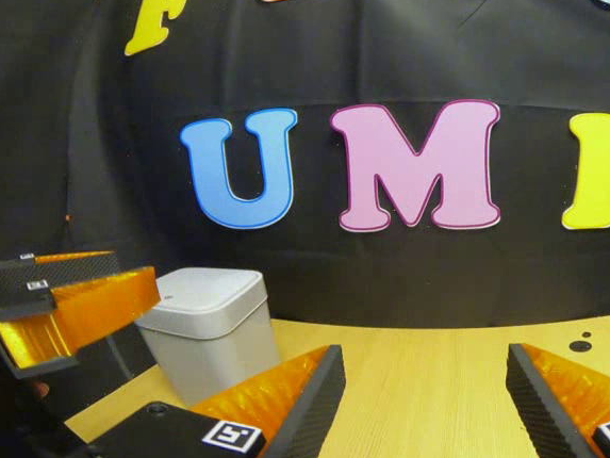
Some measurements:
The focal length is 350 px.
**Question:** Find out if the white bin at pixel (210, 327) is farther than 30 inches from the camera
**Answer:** nope

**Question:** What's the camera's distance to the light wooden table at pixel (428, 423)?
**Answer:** Somewhere near 44.9 centimeters.

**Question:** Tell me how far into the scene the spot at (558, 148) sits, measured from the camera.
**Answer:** It's roughly 47.2 centimeters from the lens.

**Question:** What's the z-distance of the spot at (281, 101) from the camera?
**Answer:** Somewhere near 67.4 centimeters.

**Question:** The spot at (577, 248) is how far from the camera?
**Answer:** Approximately 51.2 centimeters.

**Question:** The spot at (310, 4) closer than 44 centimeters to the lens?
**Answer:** nope

